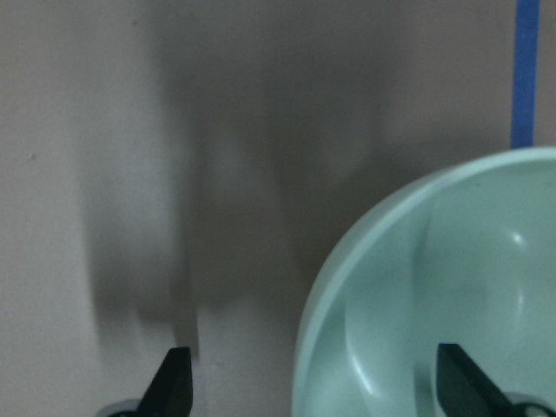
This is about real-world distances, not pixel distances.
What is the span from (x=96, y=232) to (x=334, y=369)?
0.099 metres

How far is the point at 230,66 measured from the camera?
143mm

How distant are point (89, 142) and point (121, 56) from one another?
32 mm

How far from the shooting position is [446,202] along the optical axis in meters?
0.149

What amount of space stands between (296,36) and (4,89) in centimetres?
10.1

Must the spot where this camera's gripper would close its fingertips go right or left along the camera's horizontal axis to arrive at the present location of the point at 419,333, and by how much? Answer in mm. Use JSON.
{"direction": "right", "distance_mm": 44}

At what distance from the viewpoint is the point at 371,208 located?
159 millimetres

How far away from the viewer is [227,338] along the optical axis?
16.0 cm

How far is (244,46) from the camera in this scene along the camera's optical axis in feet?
0.468

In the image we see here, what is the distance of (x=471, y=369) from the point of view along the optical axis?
0.406 feet

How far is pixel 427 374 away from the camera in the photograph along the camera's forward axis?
0.165 m

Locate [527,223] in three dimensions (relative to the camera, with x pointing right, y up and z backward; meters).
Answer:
(0.091, -0.005, -0.148)

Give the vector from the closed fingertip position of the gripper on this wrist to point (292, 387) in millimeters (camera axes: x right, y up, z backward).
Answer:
(-7, -16, -7)

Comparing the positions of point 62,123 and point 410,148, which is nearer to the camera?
point 62,123

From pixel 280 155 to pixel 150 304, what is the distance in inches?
2.95

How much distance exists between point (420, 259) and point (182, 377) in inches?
3.80

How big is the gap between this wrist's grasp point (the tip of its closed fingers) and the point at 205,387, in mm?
45

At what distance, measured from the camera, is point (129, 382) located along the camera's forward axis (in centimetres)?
15.7

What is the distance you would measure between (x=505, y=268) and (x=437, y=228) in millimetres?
35

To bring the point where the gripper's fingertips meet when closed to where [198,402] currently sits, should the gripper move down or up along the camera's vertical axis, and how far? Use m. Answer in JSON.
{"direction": "down", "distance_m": 0.020}

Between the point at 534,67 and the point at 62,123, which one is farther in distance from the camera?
the point at 534,67

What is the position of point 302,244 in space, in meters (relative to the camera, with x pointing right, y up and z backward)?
(0.009, -0.013, -0.158)

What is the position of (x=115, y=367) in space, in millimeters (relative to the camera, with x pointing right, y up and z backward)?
(-64, -61, -155)

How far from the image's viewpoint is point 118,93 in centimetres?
13.9
